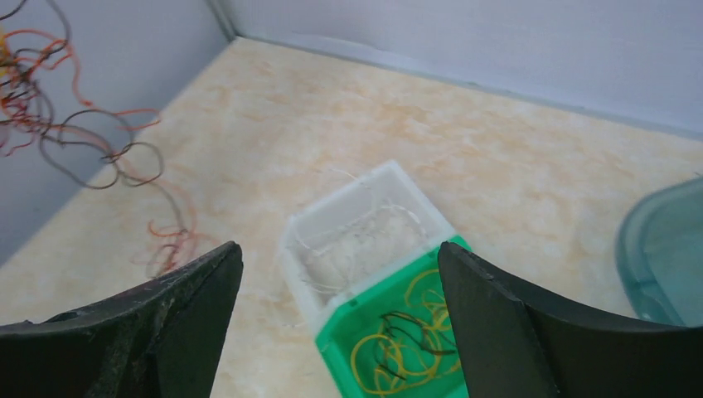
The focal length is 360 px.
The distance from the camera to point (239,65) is 714 millimetres.
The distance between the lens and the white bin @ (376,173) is 415 millimetres.
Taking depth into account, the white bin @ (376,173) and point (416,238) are 95 millimetres apart.
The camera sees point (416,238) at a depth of 439 millimetres.
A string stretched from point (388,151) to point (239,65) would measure 389 millimetres.
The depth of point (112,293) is 487 millimetres.
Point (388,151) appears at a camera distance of 529 millimetres.
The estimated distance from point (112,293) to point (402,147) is 455 millimetres.
